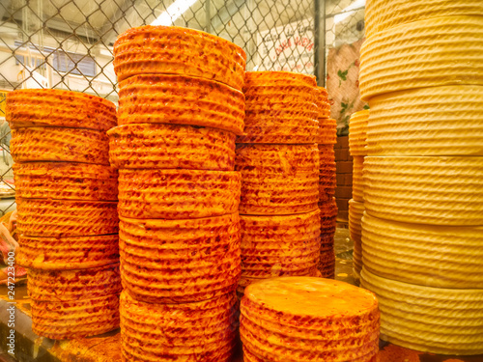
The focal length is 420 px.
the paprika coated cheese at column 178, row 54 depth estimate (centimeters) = 72.2
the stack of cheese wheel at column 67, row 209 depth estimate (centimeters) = 87.1
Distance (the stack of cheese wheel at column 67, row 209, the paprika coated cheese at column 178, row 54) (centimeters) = 40.3
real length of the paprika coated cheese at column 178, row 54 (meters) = 0.230
